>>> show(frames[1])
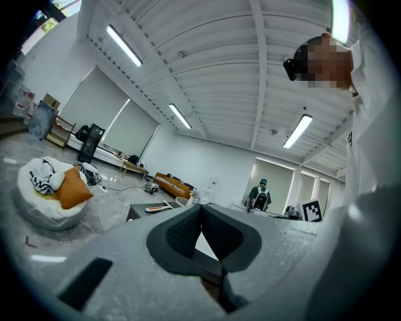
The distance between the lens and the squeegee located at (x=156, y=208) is 0.56 m.
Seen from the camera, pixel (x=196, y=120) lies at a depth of 3.18 m.
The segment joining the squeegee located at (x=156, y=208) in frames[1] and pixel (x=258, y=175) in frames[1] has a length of 3.50 m.
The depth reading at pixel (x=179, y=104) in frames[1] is 2.81 m.
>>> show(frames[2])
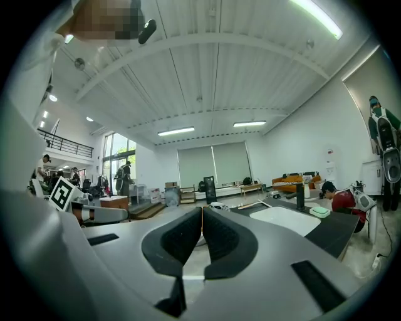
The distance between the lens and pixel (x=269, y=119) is 3.21 m.
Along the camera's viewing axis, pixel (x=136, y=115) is 2.23 m out.
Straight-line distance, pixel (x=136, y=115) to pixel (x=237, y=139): 4.37 m.
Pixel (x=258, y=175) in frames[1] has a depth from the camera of 3.08 m.
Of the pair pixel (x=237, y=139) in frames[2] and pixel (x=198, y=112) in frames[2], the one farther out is pixel (x=237, y=139) in frames[2].
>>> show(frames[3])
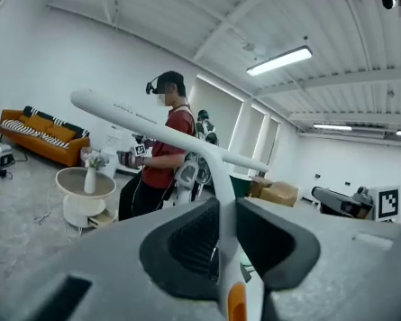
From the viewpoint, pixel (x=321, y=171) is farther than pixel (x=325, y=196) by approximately 3.68 m.
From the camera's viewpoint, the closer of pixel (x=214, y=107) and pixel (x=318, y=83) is pixel (x=318, y=83).
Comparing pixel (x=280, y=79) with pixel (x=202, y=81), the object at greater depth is pixel (x=202, y=81).
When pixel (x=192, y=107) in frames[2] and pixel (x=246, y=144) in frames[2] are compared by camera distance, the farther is pixel (x=246, y=144) in frames[2].
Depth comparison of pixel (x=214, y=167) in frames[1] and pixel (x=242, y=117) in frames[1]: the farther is pixel (x=214, y=167) in frames[1].
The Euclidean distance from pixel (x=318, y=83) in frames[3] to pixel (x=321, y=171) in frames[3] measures 3.73 m.
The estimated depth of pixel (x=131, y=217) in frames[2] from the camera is 2.21 m.
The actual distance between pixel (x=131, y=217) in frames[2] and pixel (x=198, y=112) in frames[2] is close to 3.76 m.
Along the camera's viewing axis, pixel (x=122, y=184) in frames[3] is 2.41 m out.
